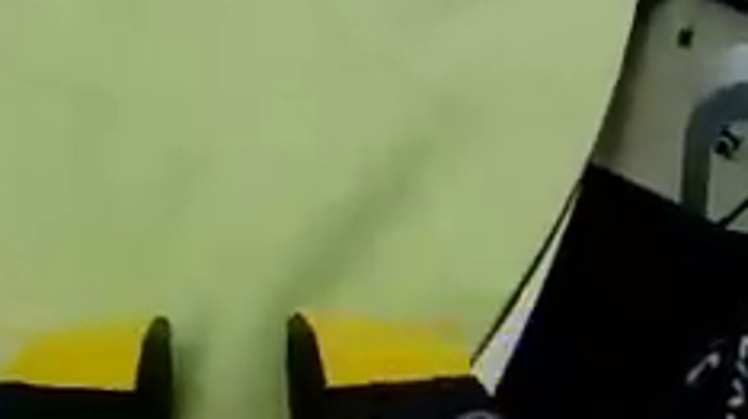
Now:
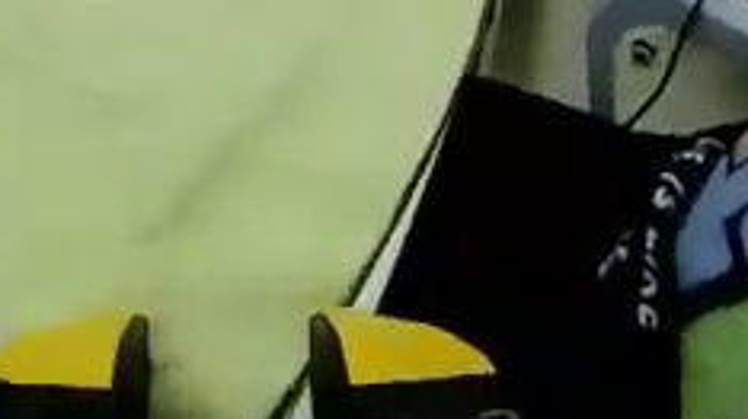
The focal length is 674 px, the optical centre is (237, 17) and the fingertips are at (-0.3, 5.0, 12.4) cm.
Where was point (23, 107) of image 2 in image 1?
[115, 152]
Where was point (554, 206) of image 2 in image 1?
[660, 314]
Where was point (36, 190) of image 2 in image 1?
[117, 244]
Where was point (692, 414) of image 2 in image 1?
out of view
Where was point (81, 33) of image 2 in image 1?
[185, 80]
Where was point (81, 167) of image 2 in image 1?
[169, 225]
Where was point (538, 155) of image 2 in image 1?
[650, 257]
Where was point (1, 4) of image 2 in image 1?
[102, 39]
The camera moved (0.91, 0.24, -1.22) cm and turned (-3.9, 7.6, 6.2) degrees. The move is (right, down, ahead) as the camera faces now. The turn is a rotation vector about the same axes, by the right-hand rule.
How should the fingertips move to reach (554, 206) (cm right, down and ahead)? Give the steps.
Match in image 1: (660, 314)
Lens distortion: too large to triangulate
Estimated depth ≈ 22.8 cm
Right of the camera ≈ 12.0 cm
Down from the camera ≈ 7.1 cm
From the fingertips = (right, down, depth) − fingertips = (12.0, 7.1, 22.8) − (-0.3, 5.0, 12.4) = (12.3, 2.1, 10.4) cm
If I closed now, would that point be between the fingertips? no
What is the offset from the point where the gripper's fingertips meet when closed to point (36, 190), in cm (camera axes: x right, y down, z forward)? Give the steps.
Match in image 1: (117, 244)
Lens distortion: small
Corrected for the turn = (117, 244) rotated by (3.9, -7.6, -6.2) degrees = (49, 217)
Shift in y = 217 − 190 = 27 px
Pixels from centre = 217 − 17 = 200 px
Depth = (focal length × move down − pixels from centre × move ahead) ÷ shift = (674 × 0.24 − 200 × (-1.22)) ÷ 27 = (161.76 − (-244)) ÷ 27 = 405.76 ÷ 27 = 15.0 cm
Right of the camera ≈ -4.7 cm
Down from the camera ≈ 4.1 cm
From the fingertips = (right, down, depth) − fingertips = (-4.7, 4.1, 15.0) − (-0.3, 5.0, 12.4) = (-4.4, -0.9, 2.6) cm
If I closed now, would that point be between the fingertips? no
